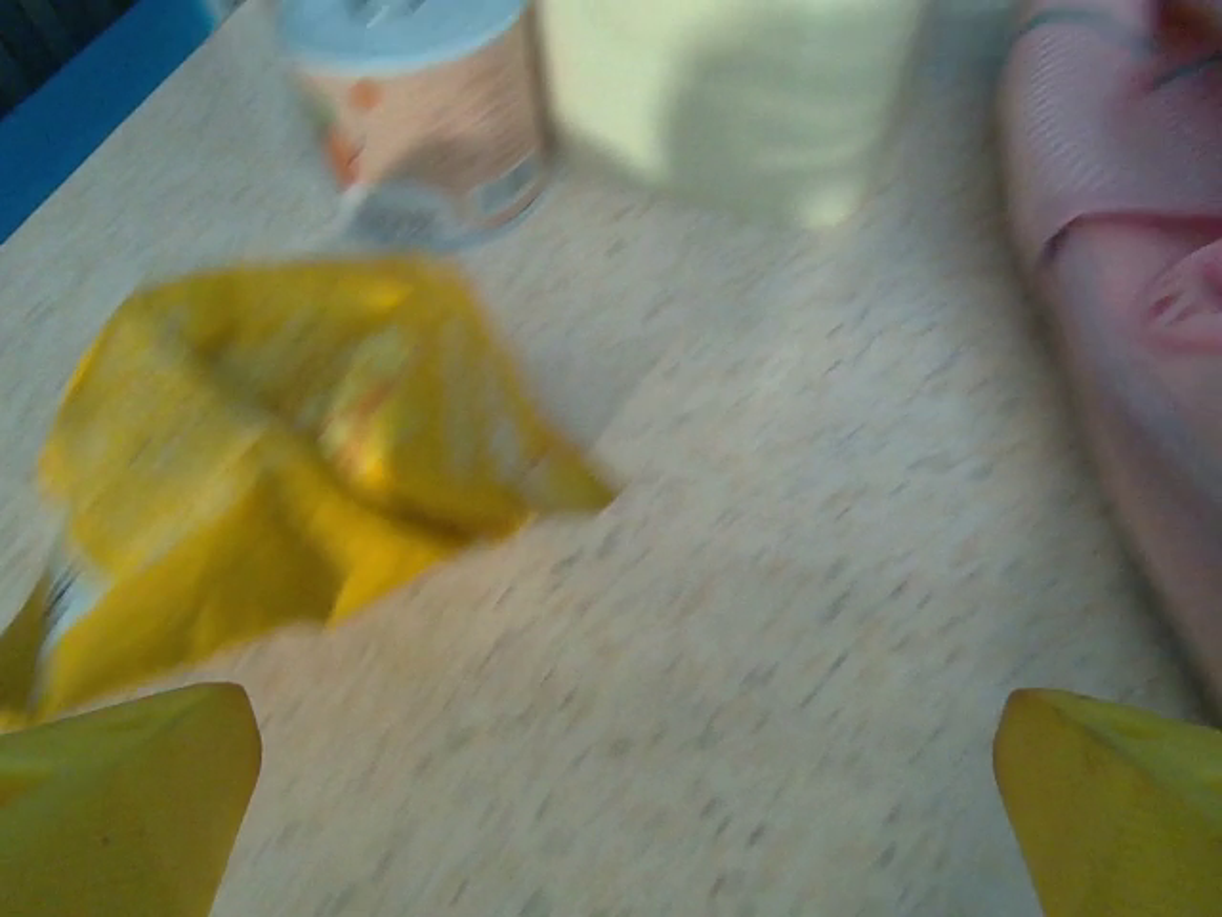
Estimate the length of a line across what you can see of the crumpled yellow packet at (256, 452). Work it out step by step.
Real span: about 7.4 cm
Endpoints: (198, 274), (312, 621)
Apparent span = sqrt((312 - 198)^2 + (621 - 274)^2) = 365 px
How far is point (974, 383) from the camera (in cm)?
20.2
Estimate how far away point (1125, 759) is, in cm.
7.1
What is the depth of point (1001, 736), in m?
0.09
